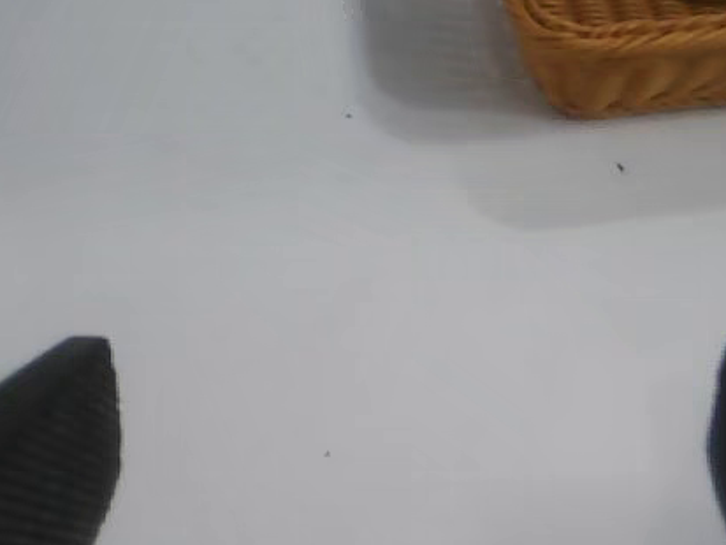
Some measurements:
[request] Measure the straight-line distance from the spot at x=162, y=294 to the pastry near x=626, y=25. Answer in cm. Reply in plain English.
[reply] I'd need a view that shows the pastry, and this one doesn't.
[request] Would you say the spot at x=695, y=7 sits under 30 cm away from the camera?
[reply] Nope.
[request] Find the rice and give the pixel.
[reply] I don't see the rice anywhere in the frame.
[request] Where in the image can you see the basket?
[reply] x=693, y=60
